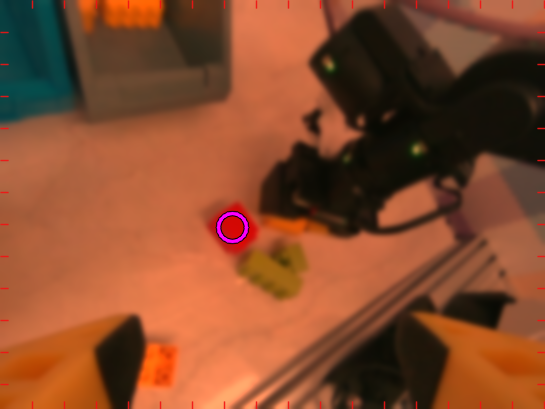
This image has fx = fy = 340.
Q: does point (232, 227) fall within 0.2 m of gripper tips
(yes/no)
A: no
